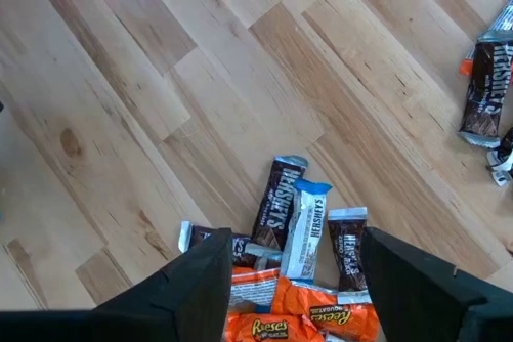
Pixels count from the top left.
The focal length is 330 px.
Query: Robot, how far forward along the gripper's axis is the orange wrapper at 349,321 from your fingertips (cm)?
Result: approx. 10.9 centimetres
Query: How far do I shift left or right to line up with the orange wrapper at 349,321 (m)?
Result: 0.051 metres to the right
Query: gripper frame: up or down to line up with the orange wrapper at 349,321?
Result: down
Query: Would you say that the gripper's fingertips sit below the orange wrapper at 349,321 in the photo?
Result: no
